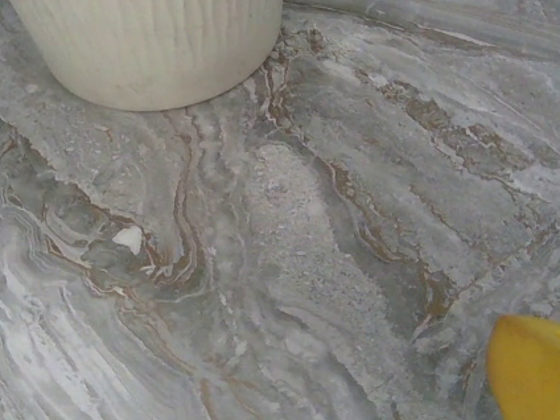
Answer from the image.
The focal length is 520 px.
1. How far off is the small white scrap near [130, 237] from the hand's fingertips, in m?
0.266
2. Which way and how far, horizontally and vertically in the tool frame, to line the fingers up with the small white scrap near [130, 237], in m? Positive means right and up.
(-0.068, -0.130)
